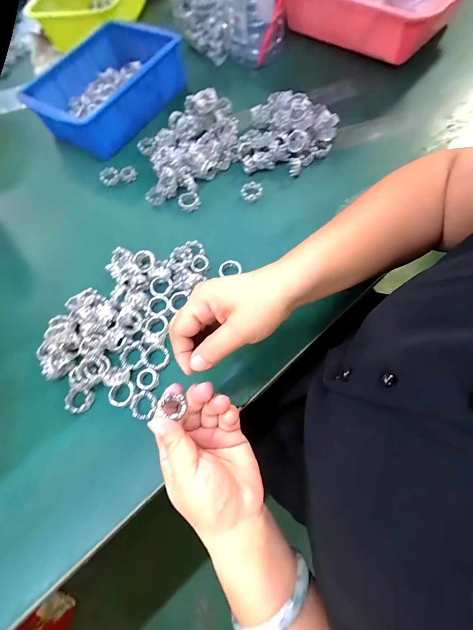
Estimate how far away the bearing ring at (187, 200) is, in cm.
42.7
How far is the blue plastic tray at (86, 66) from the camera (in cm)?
51.1
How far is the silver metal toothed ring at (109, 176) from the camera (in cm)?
46.7
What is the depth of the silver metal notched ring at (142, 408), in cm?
31.5
